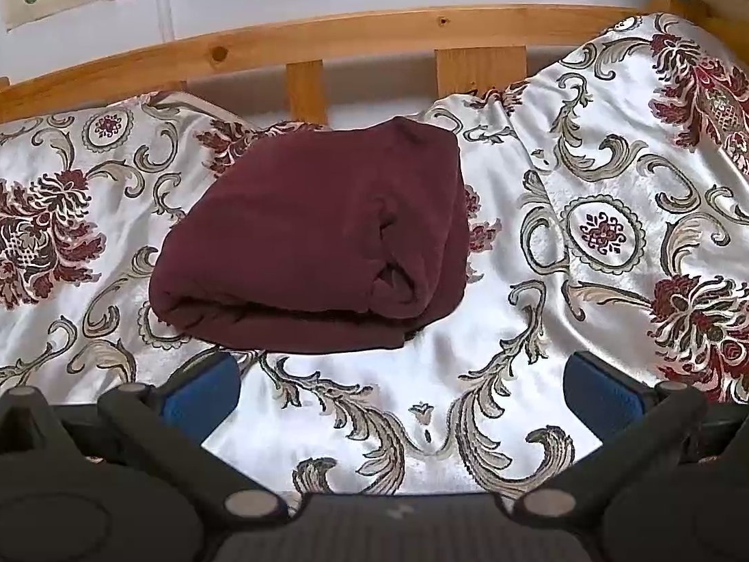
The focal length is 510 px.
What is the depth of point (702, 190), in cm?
37.3
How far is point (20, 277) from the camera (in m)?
0.37
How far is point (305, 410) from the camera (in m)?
0.30
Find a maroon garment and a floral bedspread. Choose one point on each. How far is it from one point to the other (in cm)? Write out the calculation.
Maroon garment: pixel (333, 239), depth ≈ 33.4 cm
Floral bedspread: pixel (663, 215), depth ≈ 36.4 cm
Offset across the image ≈ 25.2 cm
Depth offset = 36.4 - 33.4 = 3.0 cm
Total distance = √(offset across the image² + depth offset²) = √(25.2² + 3.0²) = 25.4 cm
